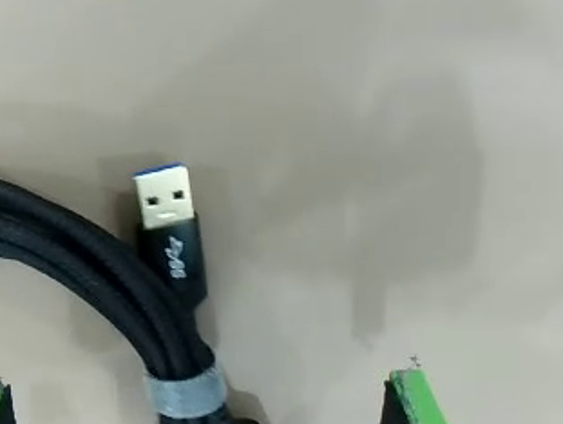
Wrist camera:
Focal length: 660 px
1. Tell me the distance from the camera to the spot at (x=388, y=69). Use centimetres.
That's 15.3 cm.
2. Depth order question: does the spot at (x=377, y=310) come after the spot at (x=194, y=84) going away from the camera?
Yep.
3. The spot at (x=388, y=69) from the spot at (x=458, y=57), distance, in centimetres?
1.9 cm or so.
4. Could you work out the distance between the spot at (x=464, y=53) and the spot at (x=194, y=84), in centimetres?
roughly 6.7 cm
